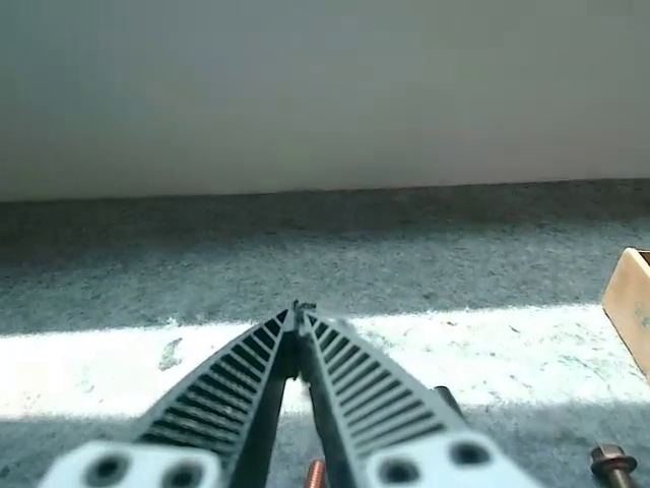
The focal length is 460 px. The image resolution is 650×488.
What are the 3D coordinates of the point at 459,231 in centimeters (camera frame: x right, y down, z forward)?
(12.3, -1.2, 42.0)

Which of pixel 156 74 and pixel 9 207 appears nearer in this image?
pixel 156 74

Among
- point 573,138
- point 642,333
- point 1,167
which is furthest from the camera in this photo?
point 573,138

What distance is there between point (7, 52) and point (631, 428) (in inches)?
20.88

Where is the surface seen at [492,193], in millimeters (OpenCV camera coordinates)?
(175, -53, 480)

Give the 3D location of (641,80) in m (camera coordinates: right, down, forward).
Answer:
(0.311, -0.160, 0.449)

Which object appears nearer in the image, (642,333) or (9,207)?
(642,333)

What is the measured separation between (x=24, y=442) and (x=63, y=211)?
0.862ft

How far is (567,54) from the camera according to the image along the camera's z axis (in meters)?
0.430

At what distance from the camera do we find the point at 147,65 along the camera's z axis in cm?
40.4

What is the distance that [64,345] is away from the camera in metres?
0.302

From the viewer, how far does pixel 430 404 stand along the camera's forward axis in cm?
8.7

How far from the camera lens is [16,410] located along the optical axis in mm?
260

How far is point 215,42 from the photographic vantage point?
0.399 m

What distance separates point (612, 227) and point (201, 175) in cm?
39.7

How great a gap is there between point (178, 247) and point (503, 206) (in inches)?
12.27

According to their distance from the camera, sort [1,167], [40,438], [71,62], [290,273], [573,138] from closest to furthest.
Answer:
[40,438] → [290,273] → [71,62] → [1,167] → [573,138]

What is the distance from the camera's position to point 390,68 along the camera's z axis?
42.3 centimetres

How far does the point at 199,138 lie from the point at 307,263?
0.174 meters

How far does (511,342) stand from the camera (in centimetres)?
30.4

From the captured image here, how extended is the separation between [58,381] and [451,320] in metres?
0.255

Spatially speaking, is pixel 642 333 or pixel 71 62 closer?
pixel 642 333

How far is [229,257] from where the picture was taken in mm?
384
